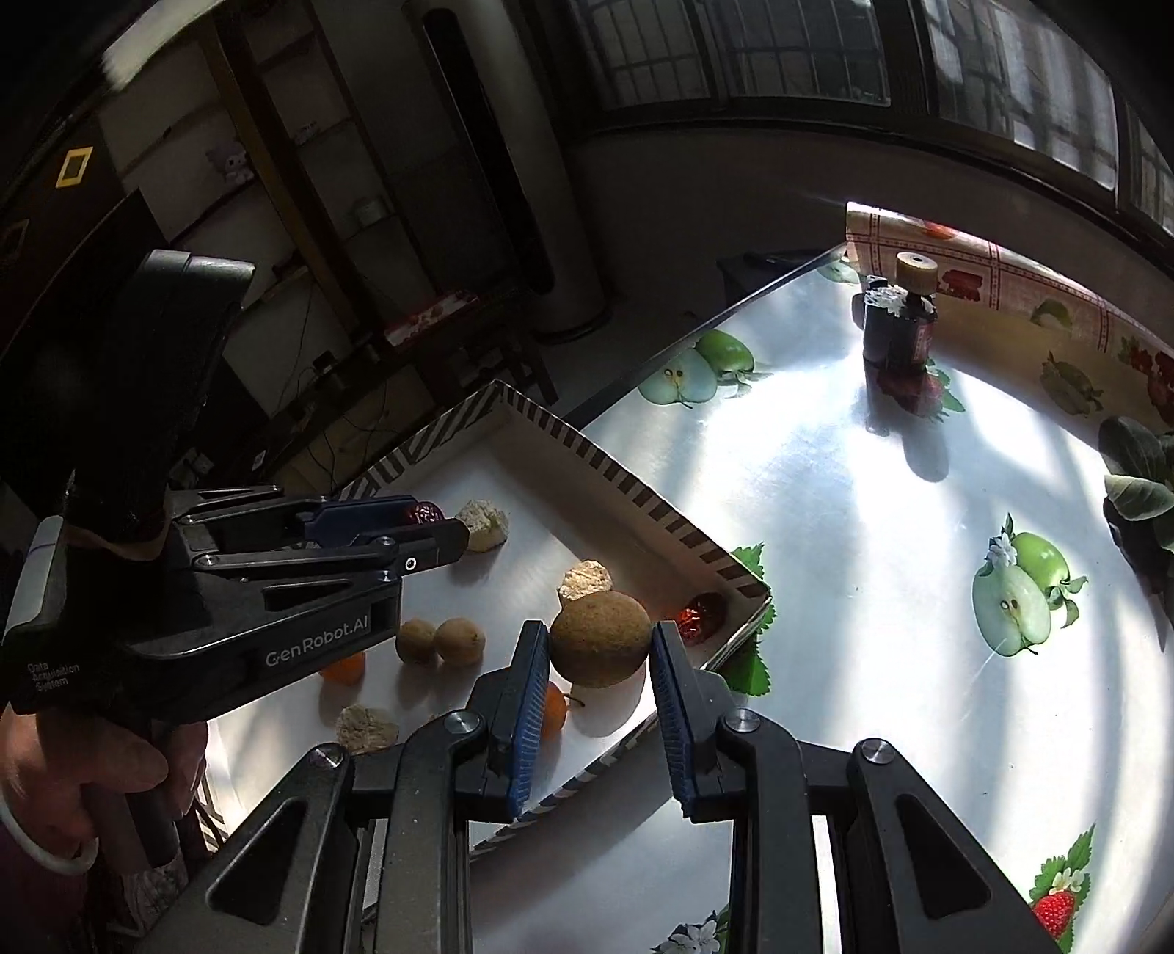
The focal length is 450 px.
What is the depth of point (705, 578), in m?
0.211
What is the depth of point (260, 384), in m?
1.452
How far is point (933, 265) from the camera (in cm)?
21.1
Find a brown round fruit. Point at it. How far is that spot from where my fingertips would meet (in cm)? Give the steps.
Where the fingertips would meet: pixel (594, 646), depth ≈ 12.9 cm
Brown round fruit: pixel (601, 634), depth ≈ 10.9 cm
Forward = object depth − fingertip depth = 10.9 − 12.9 = -2.0 cm
Right of the fingertips ≈ 0.1 cm
Down from the fingertips ≈ -0.9 cm
Distance = √(forward² + right² + down²) = √((-2.0)² + 0.1² + (-0.9)²) = 2.2 cm
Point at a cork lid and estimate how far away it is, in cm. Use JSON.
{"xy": [915, 269], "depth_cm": 21.6}
